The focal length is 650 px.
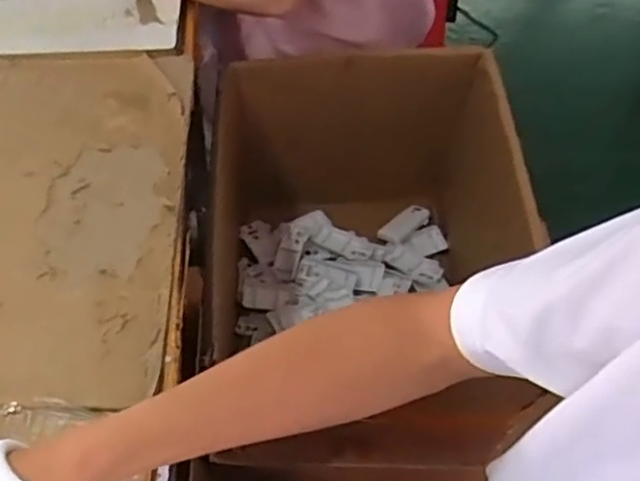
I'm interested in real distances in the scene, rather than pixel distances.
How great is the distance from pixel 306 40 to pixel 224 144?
184 millimetres

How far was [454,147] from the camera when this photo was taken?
1.047 metres

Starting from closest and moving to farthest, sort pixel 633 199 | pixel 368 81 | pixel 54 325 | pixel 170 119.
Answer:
pixel 54 325, pixel 170 119, pixel 368 81, pixel 633 199

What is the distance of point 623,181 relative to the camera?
1.692m

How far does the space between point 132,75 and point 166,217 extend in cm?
20.3

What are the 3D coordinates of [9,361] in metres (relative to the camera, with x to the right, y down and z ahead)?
(-0.258, 0.100, 0.492)

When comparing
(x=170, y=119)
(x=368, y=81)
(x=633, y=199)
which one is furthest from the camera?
(x=633, y=199)

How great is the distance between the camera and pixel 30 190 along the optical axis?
2.001 ft

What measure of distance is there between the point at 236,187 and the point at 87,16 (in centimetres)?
34.6

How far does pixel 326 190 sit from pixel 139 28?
42.1 centimetres

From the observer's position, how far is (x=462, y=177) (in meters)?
1.093

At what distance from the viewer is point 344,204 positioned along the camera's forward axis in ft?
3.633

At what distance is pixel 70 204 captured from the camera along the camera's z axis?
60.1 centimetres

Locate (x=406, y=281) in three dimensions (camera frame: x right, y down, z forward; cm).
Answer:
(11.7, 6.2, 98.7)

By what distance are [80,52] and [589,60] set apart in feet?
4.795

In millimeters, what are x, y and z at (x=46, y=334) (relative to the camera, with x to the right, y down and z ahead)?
(-233, 79, 511)

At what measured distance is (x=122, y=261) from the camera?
574 millimetres

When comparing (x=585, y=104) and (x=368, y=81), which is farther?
(x=585, y=104)

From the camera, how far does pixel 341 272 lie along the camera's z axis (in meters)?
0.985

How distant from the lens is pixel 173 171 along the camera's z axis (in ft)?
2.110

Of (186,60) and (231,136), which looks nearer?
(186,60)

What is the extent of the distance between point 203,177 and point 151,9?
0.944ft

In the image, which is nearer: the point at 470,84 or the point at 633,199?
the point at 470,84
